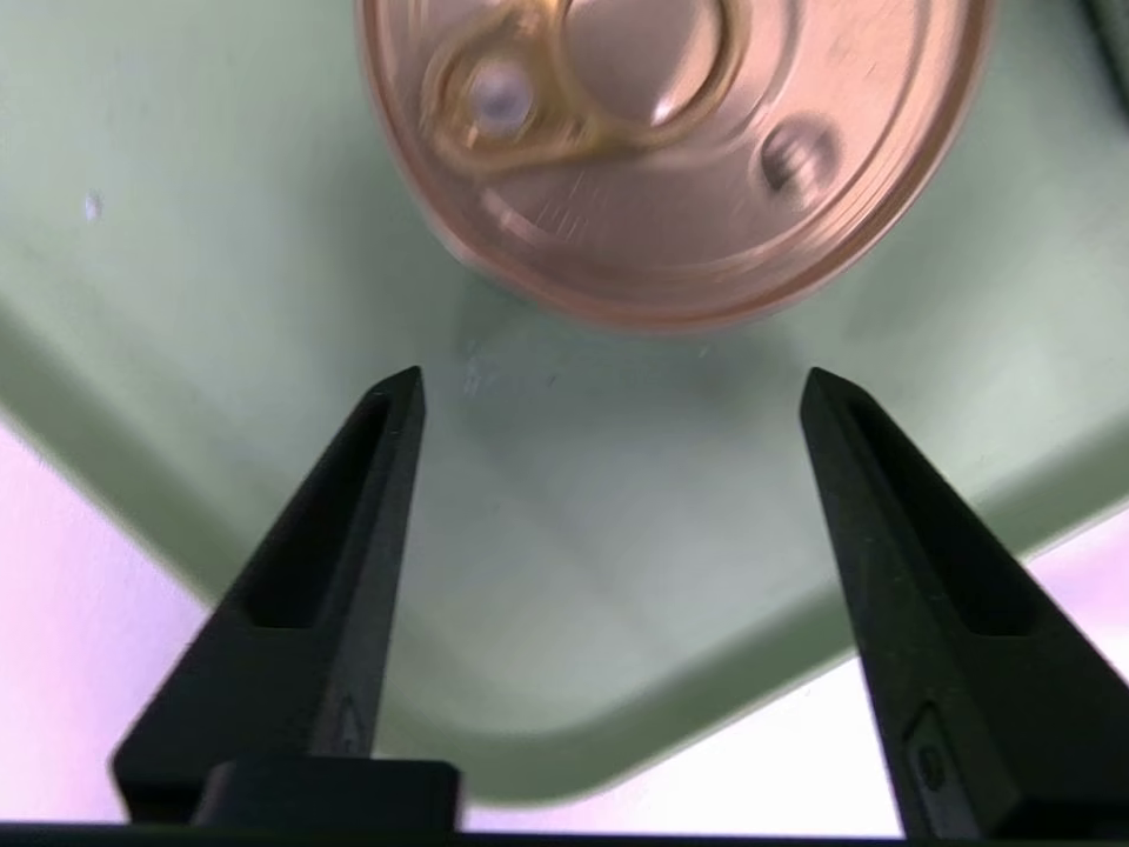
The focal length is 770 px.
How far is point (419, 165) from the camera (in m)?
0.116
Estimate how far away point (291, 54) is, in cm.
11.0
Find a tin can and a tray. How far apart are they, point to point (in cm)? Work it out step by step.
Tin can: pixel (665, 151), depth ≈ 11.6 cm
Tray: pixel (95, 186), depth ≈ 11.6 cm
Difference across the image ≈ 8.7 cm
Depth difference = 11.6 - 11.6 = 0.0 cm
Straight-line distance = sqrt(difference across the image^2 + depth difference^2) = sqrt(8.7^2 + 0.0^2) = 8.7 cm
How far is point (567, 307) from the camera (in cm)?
12.4
